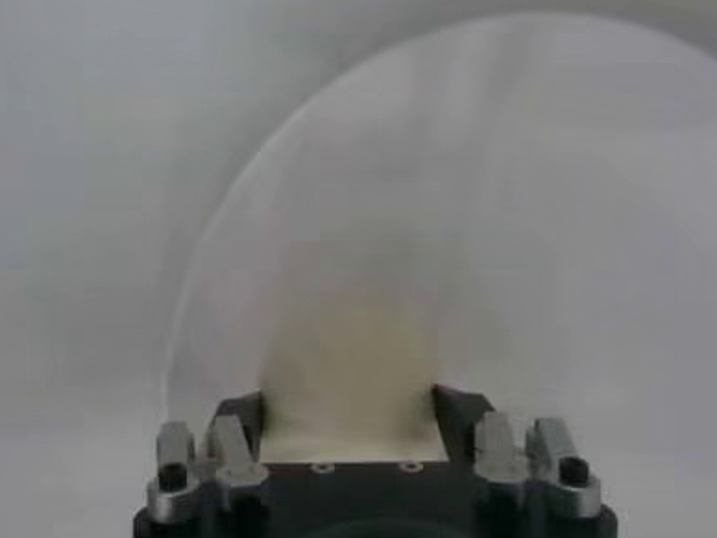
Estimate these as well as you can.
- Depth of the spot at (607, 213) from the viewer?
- The depth is 26.8 cm.
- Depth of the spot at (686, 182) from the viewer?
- The depth is 26.9 cm.
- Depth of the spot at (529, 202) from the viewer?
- The depth is 26.2 cm.
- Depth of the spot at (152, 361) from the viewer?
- The depth is 24.8 cm.
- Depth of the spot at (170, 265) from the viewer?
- The depth is 24.8 cm.
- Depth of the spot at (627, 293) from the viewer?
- The depth is 27.3 cm.
